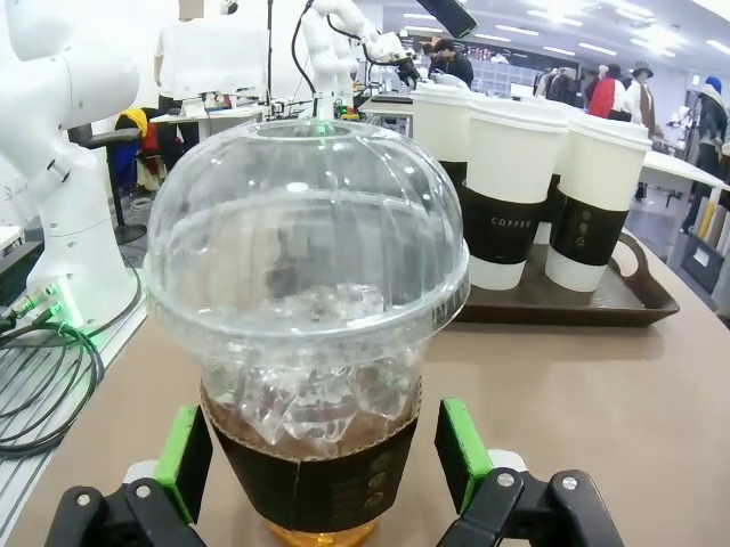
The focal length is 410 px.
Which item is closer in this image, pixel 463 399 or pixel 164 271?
pixel 164 271

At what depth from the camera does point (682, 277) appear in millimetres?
2512

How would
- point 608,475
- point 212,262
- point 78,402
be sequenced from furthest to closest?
point 78,402 → point 608,475 → point 212,262

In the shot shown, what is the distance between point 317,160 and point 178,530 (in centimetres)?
8.9

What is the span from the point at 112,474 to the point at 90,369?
335 millimetres

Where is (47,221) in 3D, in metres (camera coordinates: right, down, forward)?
(-0.436, -0.085, 0.440)

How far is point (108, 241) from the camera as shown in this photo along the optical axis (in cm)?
51.7

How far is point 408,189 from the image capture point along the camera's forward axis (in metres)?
0.094

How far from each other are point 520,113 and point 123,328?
56.2 cm

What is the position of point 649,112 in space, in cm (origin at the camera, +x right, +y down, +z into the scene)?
(331.0, -200.6, 370.9)

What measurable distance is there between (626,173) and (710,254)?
3028 millimetres

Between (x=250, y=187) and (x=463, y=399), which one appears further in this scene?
(x=463, y=399)

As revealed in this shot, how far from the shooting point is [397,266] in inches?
3.62

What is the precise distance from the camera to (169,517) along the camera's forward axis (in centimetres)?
7.6

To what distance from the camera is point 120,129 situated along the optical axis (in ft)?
8.731

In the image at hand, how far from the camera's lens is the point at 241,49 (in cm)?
191.0

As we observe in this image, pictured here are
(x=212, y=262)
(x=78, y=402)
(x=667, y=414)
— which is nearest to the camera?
(x=212, y=262)

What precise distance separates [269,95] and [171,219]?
7.600ft

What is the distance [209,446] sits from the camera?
0.431 ft

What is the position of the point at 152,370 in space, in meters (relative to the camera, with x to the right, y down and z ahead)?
(-0.155, 0.063, 0.268)

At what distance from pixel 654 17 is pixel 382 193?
6.754m

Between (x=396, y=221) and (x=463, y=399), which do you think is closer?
(x=396, y=221)

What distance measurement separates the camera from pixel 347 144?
0.295 feet
